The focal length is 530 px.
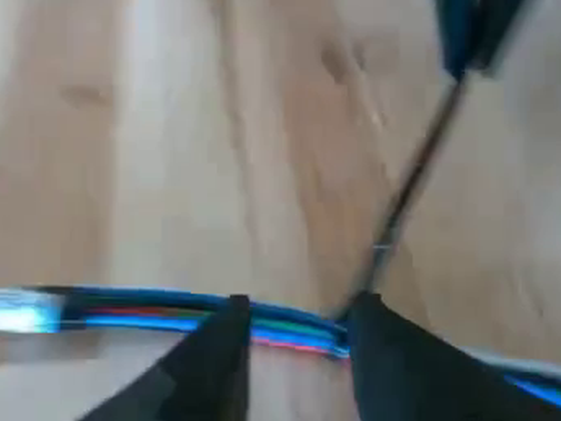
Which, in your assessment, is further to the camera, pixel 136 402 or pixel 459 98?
pixel 459 98

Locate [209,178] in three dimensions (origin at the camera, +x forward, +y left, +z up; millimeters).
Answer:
(176, 24, 11)

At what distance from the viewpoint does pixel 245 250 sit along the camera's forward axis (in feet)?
0.531

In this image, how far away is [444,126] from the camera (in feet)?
0.634

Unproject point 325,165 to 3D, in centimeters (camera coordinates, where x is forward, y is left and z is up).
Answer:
(18.1, -1.5, 1.5)

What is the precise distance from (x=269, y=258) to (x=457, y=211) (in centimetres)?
6.3

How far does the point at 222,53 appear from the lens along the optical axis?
0.688 feet

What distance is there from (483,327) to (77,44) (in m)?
0.181

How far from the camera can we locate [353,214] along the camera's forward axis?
171 mm

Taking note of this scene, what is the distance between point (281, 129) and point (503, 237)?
8.1cm

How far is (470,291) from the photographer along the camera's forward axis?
0.159 m

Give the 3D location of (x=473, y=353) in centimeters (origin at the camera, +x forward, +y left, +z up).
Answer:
(14.8, -5.3, -4.0)

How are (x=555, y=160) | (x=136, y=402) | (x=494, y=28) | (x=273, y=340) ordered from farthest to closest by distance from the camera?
1. (x=555, y=160)
2. (x=494, y=28)
3. (x=273, y=340)
4. (x=136, y=402)

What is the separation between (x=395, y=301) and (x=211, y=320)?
0.081 meters

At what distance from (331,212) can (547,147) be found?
0.266ft

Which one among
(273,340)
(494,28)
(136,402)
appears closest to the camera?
(136,402)

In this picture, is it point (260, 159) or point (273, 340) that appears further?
point (260, 159)

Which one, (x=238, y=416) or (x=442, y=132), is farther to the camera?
(x=442, y=132)

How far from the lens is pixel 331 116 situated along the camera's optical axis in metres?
0.194

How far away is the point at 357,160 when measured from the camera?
0.183 m

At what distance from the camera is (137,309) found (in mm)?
147

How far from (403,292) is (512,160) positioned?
0.216ft

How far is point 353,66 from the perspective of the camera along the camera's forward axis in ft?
0.684
